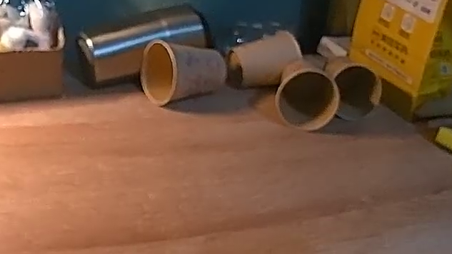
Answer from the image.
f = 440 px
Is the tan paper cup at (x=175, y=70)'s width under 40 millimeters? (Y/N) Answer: N
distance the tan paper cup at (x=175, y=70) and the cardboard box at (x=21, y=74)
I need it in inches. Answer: about 6.8 inches
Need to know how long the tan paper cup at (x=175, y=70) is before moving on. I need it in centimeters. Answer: about 10.2 centimeters
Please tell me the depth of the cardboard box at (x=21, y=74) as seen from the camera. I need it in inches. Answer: about 18.5 inches
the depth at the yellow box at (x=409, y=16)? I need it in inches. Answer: about 19.2 inches
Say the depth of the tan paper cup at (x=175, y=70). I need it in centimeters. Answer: about 47.2 centimeters
